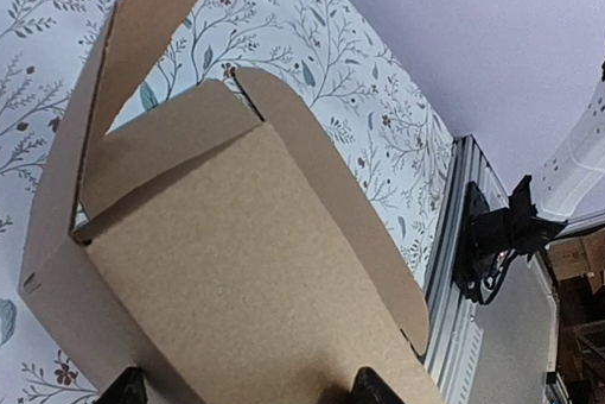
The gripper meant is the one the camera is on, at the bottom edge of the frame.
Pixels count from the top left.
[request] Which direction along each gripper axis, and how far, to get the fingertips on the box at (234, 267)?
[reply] Left 3 mm / up 34 mm / forward 8 mm
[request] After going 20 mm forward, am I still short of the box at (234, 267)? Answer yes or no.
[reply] No
